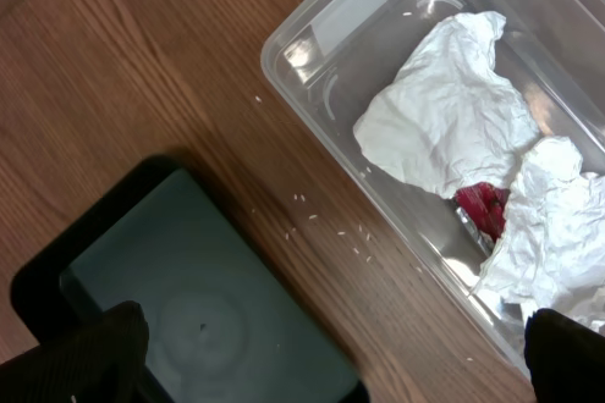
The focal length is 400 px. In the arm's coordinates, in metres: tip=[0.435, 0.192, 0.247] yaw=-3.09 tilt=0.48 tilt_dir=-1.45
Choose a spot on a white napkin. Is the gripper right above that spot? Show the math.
White napkin: at (447, 132)
Where the gripper would land: (348, 231)
Offset right in the image ≈ 0.076 m
Offset up in the image ≈ 0.080 m
Image right, in the arm's axes = (cos(yaw), sin(yaw)) = (cos(-3.09), sin(-3.09)) = (-0.999, -0.052)
Image up, in the arm's axes = (-sin(yaw), cos(yaw)) = (0.052, -0.999)
Move = offset right × image right + offset up × image up = 0.076 × (-0.999, -0.052) + 0.080 × (0.052, -0.999) = (-0.072, -0.084) m
Target = tip + move = (0.435, 0.192) + (-0.072, -0.084) = (0.363, 0.108) m
Distance to move = √((-0.072)² + (-0.084)²) = 0.111 m
Lined up (within 0.02 m)? 0.111 ≥ 0.02, so no
